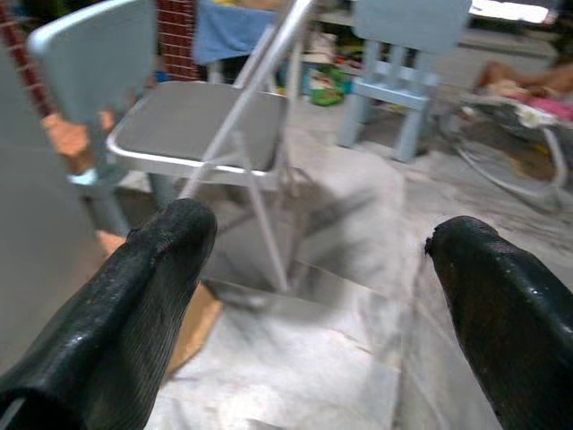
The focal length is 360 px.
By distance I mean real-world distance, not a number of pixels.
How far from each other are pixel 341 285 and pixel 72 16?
85.0 centimetres

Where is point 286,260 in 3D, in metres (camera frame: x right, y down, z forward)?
(0.003, 0.142, 1.068)

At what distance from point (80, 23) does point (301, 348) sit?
812 mm

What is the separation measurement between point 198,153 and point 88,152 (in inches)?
12.64

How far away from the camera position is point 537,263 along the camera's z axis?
7.3 centimetres

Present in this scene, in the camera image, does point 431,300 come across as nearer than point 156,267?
No

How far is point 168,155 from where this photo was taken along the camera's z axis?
74.1 centimetres

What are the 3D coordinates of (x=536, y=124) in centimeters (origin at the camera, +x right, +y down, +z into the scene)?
(84.3, -28.9, 121.8)

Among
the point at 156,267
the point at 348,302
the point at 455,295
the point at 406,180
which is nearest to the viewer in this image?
the point at 156,267

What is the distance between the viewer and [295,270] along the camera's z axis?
3.426 ft

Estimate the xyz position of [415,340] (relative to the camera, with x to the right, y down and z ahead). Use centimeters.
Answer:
(32.7, 32.2, 90.9)

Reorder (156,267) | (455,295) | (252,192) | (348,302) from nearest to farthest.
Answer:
(156,267) < (455,295) < (252,192) < (348,302)

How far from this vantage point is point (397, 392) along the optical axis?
0.822 meters

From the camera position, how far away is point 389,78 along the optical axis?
128.6cm

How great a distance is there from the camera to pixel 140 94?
92.1cm

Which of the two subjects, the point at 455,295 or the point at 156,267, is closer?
the point at 156,267

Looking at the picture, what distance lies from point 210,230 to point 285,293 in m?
0.907

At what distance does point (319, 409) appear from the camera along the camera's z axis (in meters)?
0.787

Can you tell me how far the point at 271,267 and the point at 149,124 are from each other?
19.56 inches

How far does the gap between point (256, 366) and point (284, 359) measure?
0.218 feet

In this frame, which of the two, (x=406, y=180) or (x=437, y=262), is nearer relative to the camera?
(x=437, y=262)

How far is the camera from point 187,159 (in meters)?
0.738

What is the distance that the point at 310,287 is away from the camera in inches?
39.50
